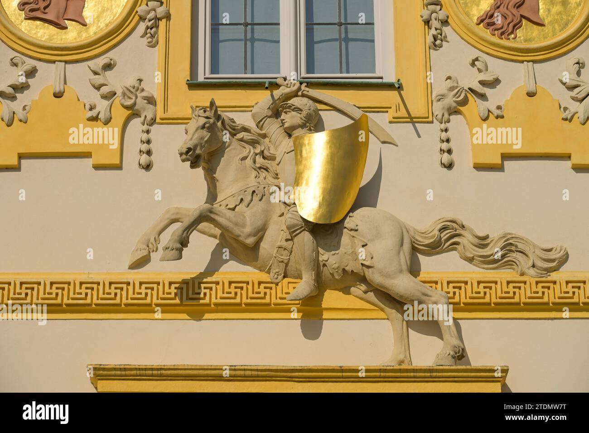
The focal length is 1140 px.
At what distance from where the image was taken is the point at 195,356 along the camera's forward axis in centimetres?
868

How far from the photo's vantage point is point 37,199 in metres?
9.20

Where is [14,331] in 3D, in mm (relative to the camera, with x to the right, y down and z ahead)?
(-2153, 886, 8789)

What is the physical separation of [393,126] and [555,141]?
1329mm

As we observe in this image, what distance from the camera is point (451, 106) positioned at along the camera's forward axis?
946 cm

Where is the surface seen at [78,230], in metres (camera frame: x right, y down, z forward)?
(-1.72, 0.11, 9.11)

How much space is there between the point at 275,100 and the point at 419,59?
129 cm

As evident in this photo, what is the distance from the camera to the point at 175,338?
8.73 meters

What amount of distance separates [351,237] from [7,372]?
2.83 m

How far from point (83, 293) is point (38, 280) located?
377 millimetres

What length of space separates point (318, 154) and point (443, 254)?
4.16ft

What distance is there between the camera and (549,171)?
935cm

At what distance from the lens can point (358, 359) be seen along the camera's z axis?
8703 millimetres

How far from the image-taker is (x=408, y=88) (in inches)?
375

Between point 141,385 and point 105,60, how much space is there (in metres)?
2.89

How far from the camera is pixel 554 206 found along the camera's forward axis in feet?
30.4

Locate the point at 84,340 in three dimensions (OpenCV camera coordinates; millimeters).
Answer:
(-1604, 952, 8758)

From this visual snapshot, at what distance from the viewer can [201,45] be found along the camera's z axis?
32.0 feet
